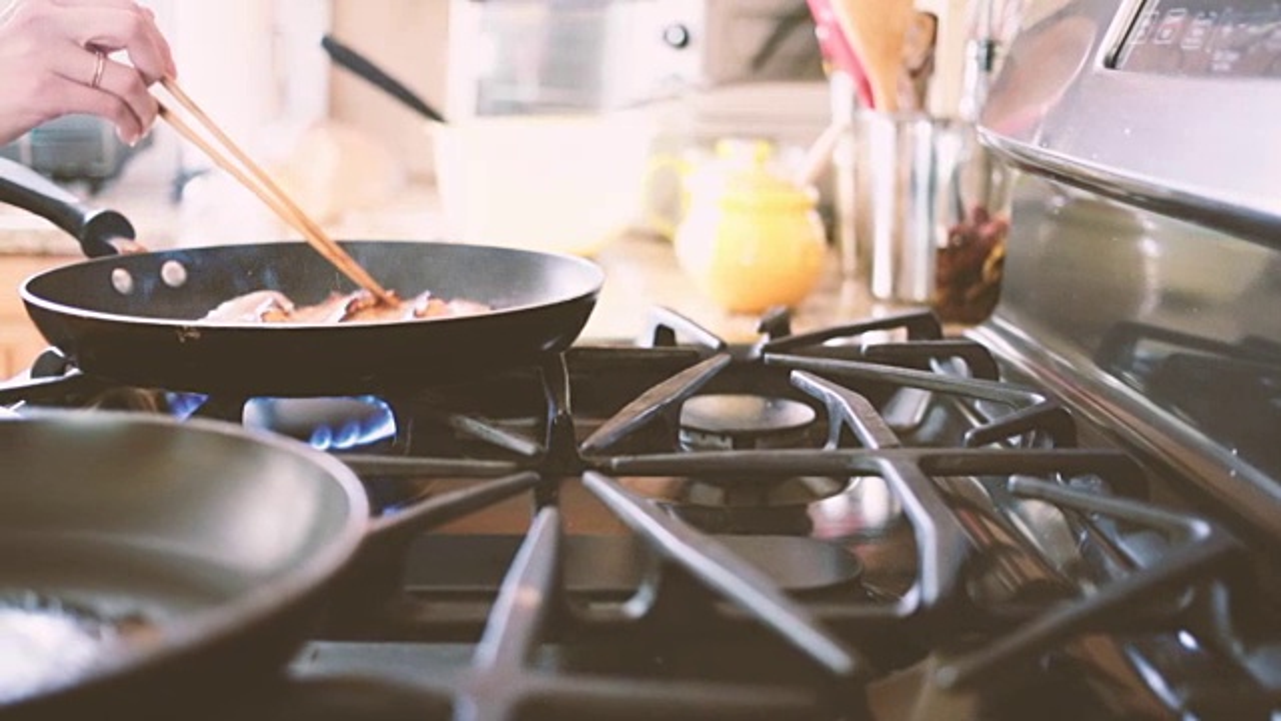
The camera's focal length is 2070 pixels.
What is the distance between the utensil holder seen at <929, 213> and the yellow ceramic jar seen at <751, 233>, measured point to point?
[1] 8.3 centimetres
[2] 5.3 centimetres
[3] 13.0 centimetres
3
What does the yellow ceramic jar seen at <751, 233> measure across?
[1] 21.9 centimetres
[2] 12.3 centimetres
2
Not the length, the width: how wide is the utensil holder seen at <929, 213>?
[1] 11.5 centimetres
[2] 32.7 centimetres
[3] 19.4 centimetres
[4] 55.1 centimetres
1
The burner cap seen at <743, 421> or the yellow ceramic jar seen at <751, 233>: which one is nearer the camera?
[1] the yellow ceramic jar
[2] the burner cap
2
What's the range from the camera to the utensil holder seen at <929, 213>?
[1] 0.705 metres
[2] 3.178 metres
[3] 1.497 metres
3
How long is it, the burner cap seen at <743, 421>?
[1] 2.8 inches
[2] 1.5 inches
1
